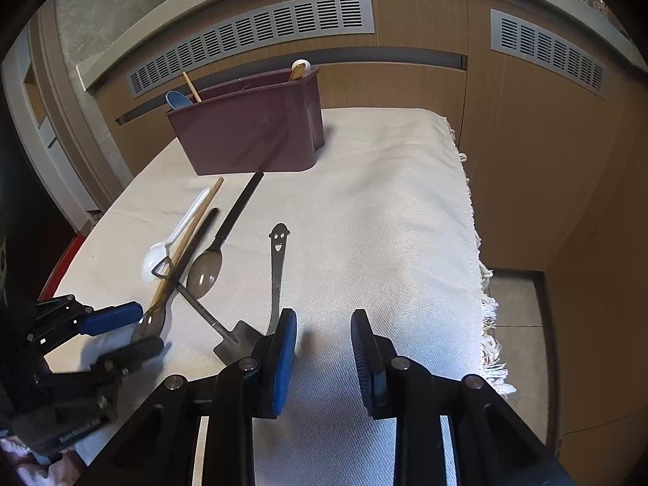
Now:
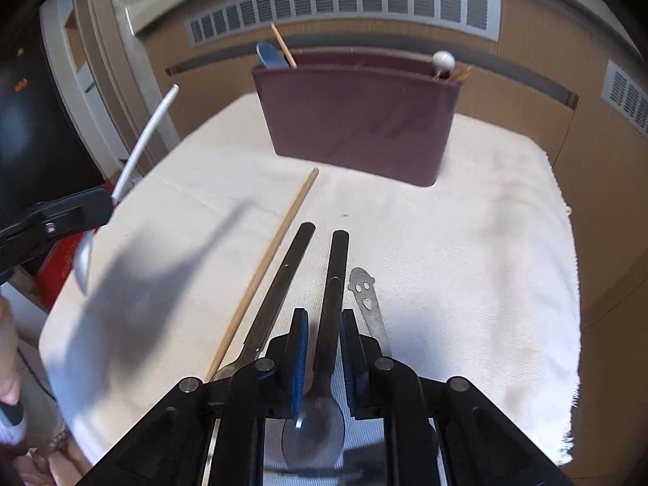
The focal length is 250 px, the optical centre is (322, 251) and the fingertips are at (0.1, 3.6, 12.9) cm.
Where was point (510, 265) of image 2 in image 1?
[372, 207]
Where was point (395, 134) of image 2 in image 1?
[272, 136]
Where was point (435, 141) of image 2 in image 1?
[295, 132]
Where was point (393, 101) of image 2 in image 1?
[265, 110]
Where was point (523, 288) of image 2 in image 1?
[384, 221]
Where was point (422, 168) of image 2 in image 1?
[292, 155]
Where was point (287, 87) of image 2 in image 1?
[193, 120]
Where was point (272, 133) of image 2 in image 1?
[190, 159]
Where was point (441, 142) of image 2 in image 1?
[303, 131]
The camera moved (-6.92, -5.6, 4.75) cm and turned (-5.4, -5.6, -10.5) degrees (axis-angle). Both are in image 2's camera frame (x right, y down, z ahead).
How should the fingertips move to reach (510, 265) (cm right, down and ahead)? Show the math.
Match in image 1: (372, 207)
Lens distortion: too large to triangulate
Depth by eye ≈ 14.8 cm
Right of the camera ≈ 14.1 cm
Down from the camera ≈ 1.1 cm
Offset = (right, down, depth) - fingertips = (14.1, 1.1, 14.8) - (0.1, 3.6, 12.9) = (14.0, -2.5, 1.9) cm
Between the fingers? no
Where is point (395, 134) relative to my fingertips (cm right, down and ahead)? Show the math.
Match in image 1: (272, 136)
Lens distortion: too large to triangulate
Depth by eye ≈ 18.1 cm
Right of the camera ≈ 5.9 cm
Down from the camera ≈ -9.5 cm
Offset = (right, down, depth) - fingertips = (5.9, -9.5, 18.1) - (0.1, 3.6, 12.9) = (5.8, -13.1, 5.2) cm
Between the fingers? no
